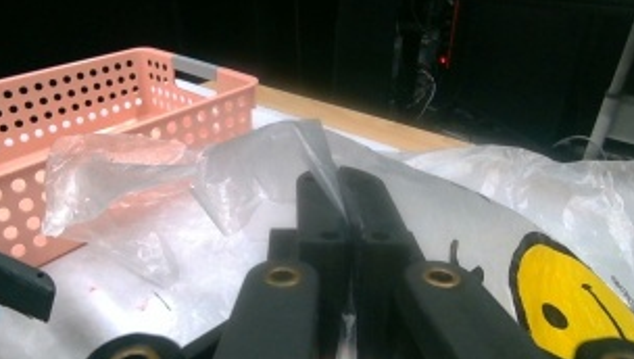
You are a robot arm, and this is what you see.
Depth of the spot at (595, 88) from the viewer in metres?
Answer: approx. 1.48 m
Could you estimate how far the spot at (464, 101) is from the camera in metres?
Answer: approx. 1.89 m
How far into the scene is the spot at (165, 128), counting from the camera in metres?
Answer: approx. 0.36 m
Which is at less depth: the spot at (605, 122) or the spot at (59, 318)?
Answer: the spot at (59, 318)
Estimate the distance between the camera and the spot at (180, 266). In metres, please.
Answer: approx. 0.31 m
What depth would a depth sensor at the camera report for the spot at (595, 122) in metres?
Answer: approx. 1.51 m
